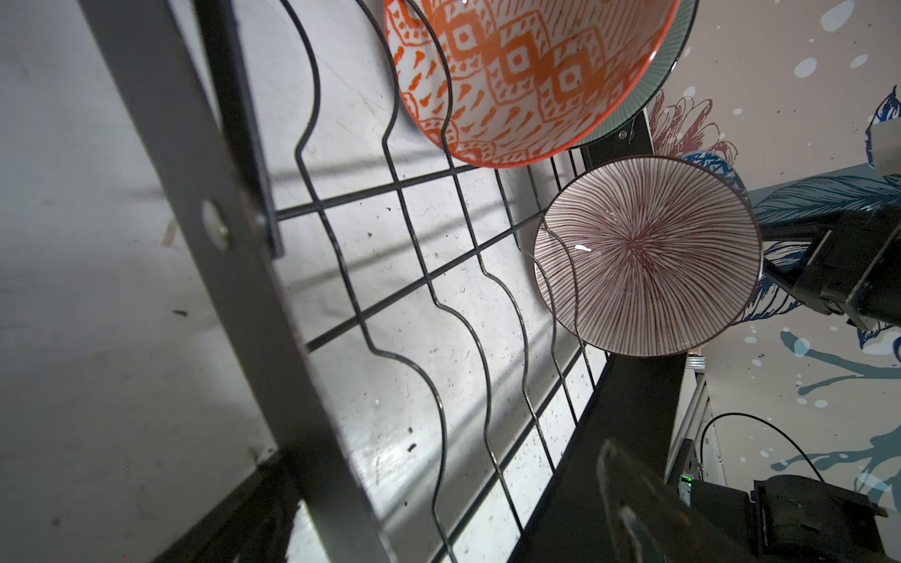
Operator: Q: lateral offset of the dish rack @ 439,382 from the end effector's fingertips. Report lengths in mm.
Robot: Left by 3 mm.
Operator: Q: lateral offset of the orange bowl @ 545,61 from the end effector's fingertips. Report lengths in mm.
Robot: Right by 51 mm.
Operator: How far past the fingertips, in the pointing direction, is the dish rack @ 439,382? Report lengths in mm.
Robot: 55 mm.
Operator: how far in front of the tool tip is the orange bowl @ 545,61, along the approach
Report lengths in mm.
Robot: 124 mm.
